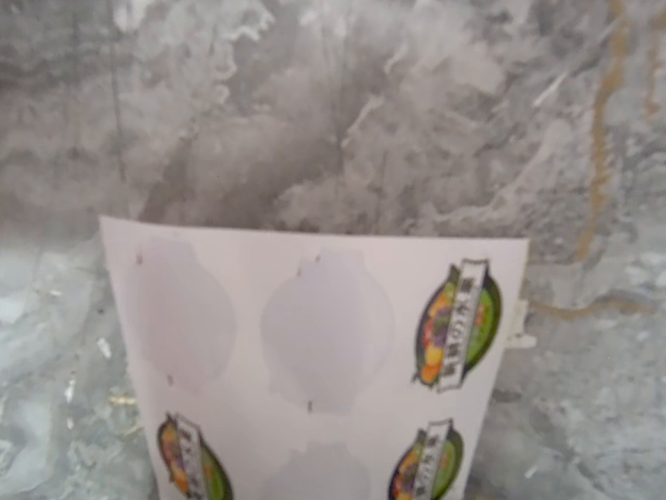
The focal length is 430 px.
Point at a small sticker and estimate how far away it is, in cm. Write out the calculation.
Pixel: (458, 326)
Endpoints: (425, 385), (488, 270)
Span in the image = √((488 - 425)² + (385 - 270)²) = 131 px
Real span ≈ 2.2 cm
Depth = focal length × real span / span in the image = 430 × 2.2 / 131 = 7.2 cm
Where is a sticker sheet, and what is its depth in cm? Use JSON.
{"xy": [373, 401], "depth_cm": 7.6}
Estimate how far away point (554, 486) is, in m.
0.091
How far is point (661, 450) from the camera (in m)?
0.089
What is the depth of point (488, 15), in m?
0.066
